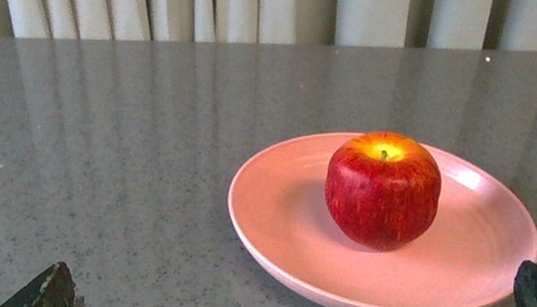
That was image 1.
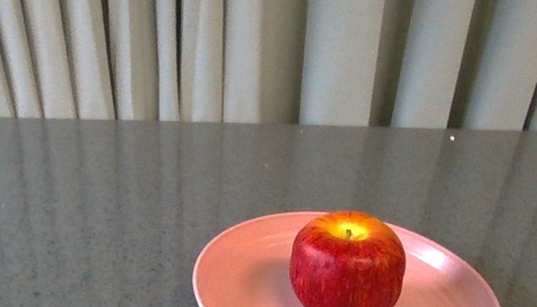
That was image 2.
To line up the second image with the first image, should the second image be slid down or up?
up
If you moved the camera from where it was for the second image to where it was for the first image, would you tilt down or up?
down
